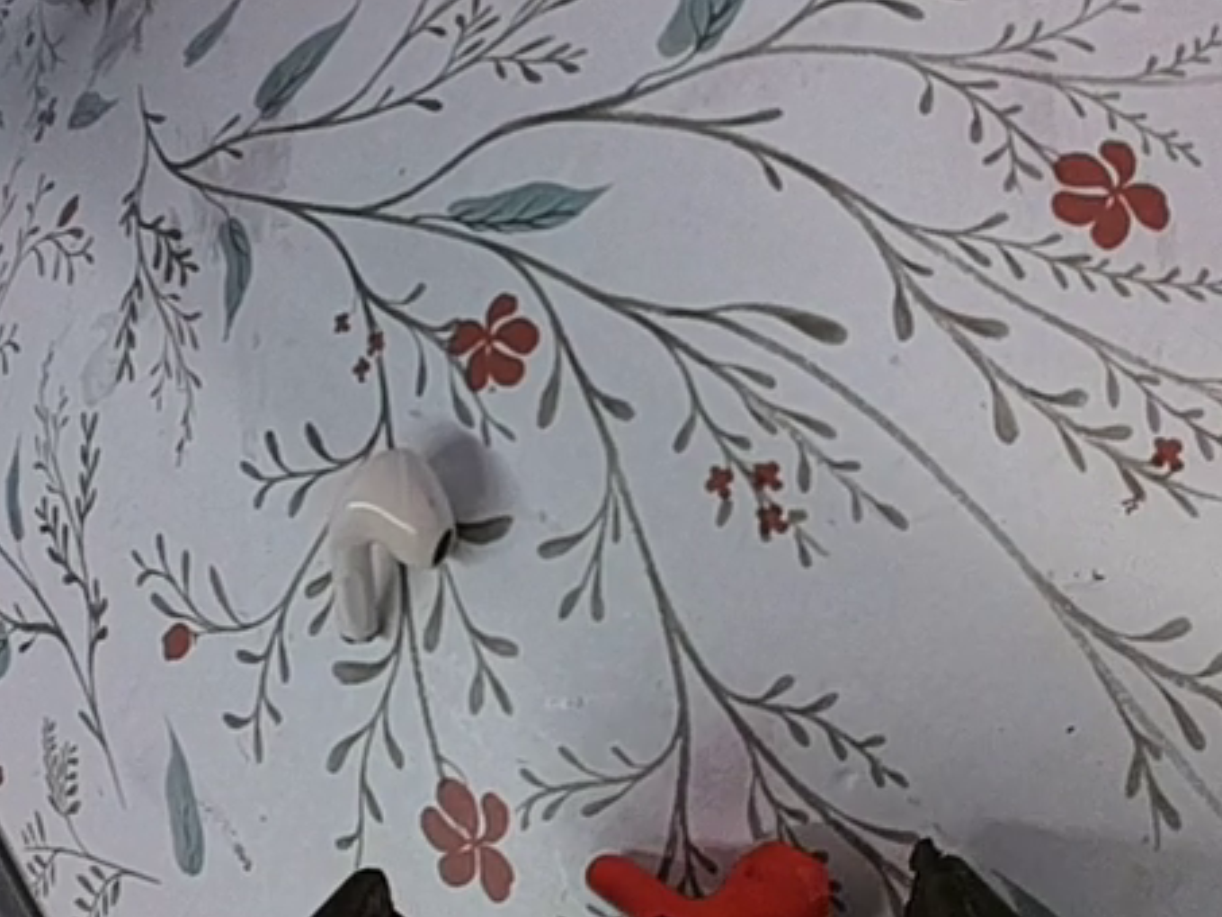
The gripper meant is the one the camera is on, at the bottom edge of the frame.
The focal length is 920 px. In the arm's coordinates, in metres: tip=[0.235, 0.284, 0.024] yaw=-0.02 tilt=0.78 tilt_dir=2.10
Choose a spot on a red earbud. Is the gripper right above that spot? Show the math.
Red earbud: at (726, 910)
Spot straight below the gripper: (674, 901)
Offset right in the picture ≈ 0.007 m
Offset up in the picture ≈ -0.001 m
Picture right, in the arm's axes = (cos(yaw), sin(yaw)) = (cos(-0.02), sin(-0.02)) = (1.000, -0.020)
Picture up, in the arm's axes = (-sin(yaw), cos(yaw)) = (0.020, 1.000)
Move = offset right * picture right + offset up * picture up = 0.007 * (1.000, -0.020) + (-0.001) * (0.020, 1.000) = (0.007, -0.001) m
Target = tip + move = (0.235, 0.284) + (0.007, -0.001) = (0.242, 0.283) m
Distance to move = sqrt(0.007^2 + (-0.001)^2) = 0.007 m
Lined up (within 0.02 m)? 0.007 < 0.02, so yes
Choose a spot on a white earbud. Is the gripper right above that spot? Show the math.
White earbud: at (389, 524)
Spot straight below the gripper: (674, 901)
Offset right in the picture ≈ -0.042 m
Offset up in the picture ≈ 0.047 m
Picture right, in the arm's axes = (cos(yaw), sin(yaw)) = (cos(-0.02), sin(-0.02)) = (1.000, -0.020)
Picture up, in the arm's axes = (-sin(yaw), cos(yaw)) = (0.020, 1.000)
Move = offset right * picture right + offset up * picture up = -0.042 * (1.000, -0.020) + 0.047 * (0.020, 1.000) = (-0.041, 0.048) m
Target = tip + move = (0.235, 0.284) + (-0.041, 0.048) = (0.194, 0.332) m
Distance to move = sqrt((-0.041)^2 + 0.048^2) = 0.063 m
Lined up (within 0.02 m)? 0.063 >= 0.02, so no
